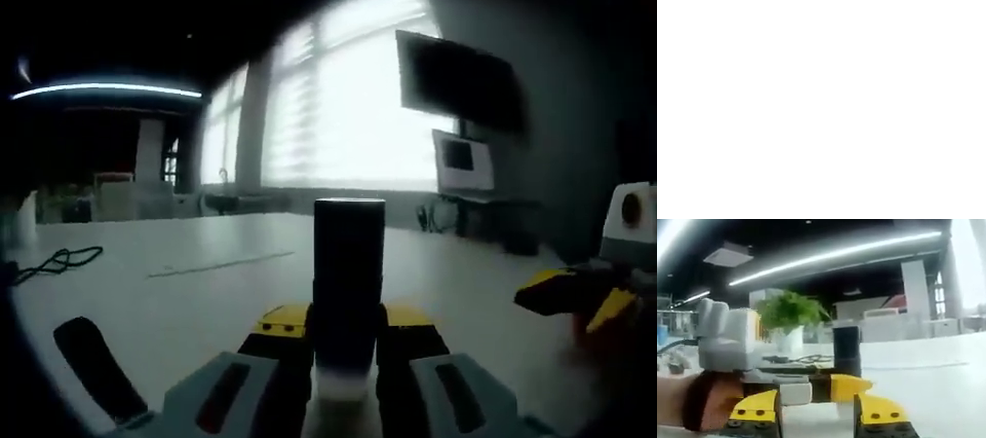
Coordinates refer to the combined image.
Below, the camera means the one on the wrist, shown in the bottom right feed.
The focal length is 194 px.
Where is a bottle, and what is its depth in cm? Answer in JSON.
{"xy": [846, 347], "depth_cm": 21.7}
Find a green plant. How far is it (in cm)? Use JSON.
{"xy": [785, 313], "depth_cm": 91.4}
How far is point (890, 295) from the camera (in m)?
4.973
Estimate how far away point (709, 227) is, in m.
2.732
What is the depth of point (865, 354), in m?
0.710
